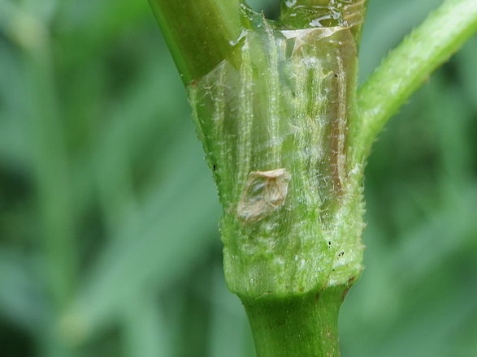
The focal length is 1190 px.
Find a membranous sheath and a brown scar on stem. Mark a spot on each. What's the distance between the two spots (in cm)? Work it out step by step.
Membranous sheath: at (284, 156), depth ≈ 6.3 cm
Brown scar on stem: at (263, 194), depth ≈ 6.2 cm
Difference in the image plane ≈ 0.2 cm
Depth difference = 6.3 − 6.2 = 0.1 cm
Straight-line distance = √(difference in the image plane² + depth difference²) = √(0.2² + 0.1²) = 0.2 cm
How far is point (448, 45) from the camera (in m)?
0.07
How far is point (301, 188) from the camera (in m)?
0.06
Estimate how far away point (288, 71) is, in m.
0.06
